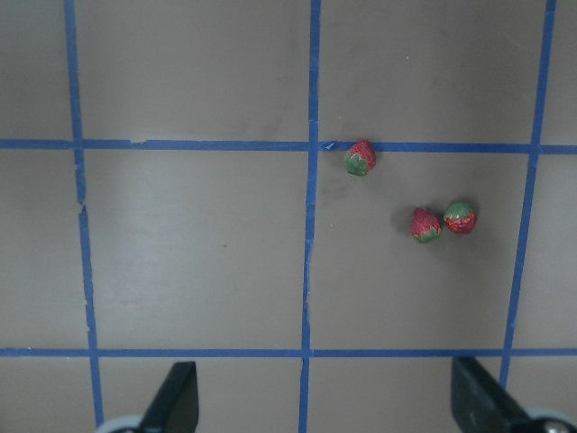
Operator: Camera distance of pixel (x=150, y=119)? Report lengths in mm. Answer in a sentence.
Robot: The estimated depth of pixel (x=150, y=119) from the camera is 430 millimeters.
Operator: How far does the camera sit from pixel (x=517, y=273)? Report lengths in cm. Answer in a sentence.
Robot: From the viewpoint of this photo, pixel (x=517, y=273) is 47.3 centimeters away.
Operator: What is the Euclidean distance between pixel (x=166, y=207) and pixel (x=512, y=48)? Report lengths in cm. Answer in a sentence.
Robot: Measured point to point, pixel (x=166, y=207) and pixel (x=512, y=48) are 39.4 centimeters apart.
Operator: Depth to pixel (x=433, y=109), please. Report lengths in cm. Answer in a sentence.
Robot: The depth of pixel (x=433, y=109) is 43.5 centimeters.
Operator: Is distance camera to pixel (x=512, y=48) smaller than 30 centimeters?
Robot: No
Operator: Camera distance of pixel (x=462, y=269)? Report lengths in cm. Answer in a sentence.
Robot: Pixel (x=462, y=269) is at a depth of 47.1 centimeters.
